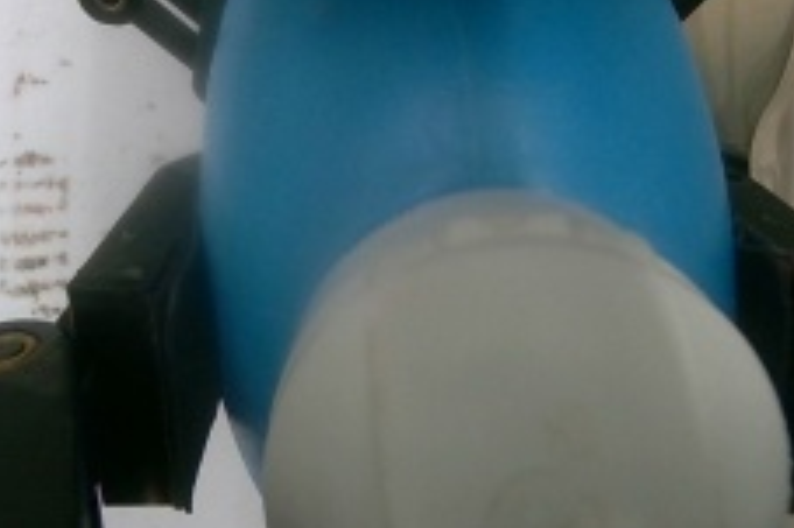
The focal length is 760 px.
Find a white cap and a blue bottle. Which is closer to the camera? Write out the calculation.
White cap: at (526, 424), depth ≈ 5.2 cm
Blue bottle: at (449, 57), depth ≈ 7.3 cm
Compare the depths: 5.2 < 7.3
Closer to the camera: white cap
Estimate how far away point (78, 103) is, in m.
0.327
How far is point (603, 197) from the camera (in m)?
0.071
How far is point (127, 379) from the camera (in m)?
0.073
